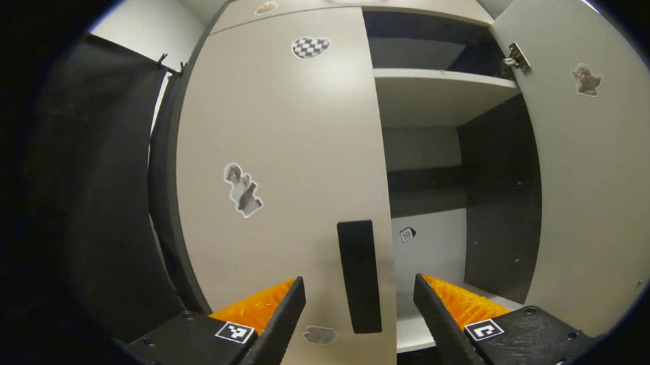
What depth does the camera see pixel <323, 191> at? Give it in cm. 22.2
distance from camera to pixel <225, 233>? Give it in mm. 227
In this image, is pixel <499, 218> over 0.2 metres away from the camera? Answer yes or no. yes
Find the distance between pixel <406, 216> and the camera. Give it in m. 0.486
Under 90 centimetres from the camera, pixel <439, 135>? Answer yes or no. yes
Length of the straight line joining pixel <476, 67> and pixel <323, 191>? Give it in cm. 39.5
